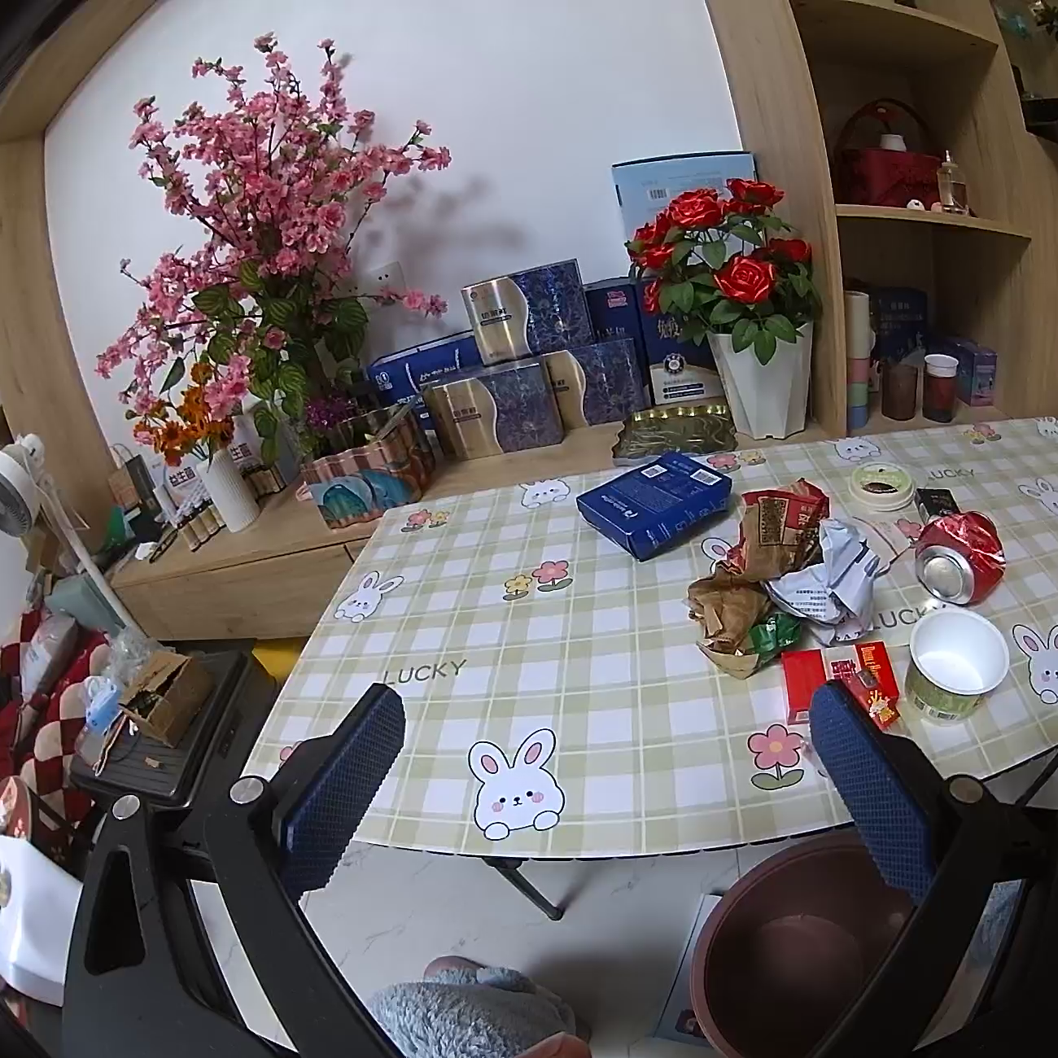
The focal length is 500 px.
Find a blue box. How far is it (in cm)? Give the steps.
Pixel: (653, 504)
Edges: (601, 532), (722, 474)
Apparent size = sqrt((722 - 601)^2 + (532 - 474)^2) = 134 px
Actual size: about 16.2 cm
Distance from the camera = focal length * actual size / apparent size = 500 * 16.2 / 134 = 60.4 cm
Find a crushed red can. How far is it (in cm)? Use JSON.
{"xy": [960, 560], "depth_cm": 37.0}
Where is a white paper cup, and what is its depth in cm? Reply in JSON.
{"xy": [955, 648], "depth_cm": 33.8}
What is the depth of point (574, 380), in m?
0.920
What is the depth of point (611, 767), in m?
0.353
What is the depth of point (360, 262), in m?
0.913
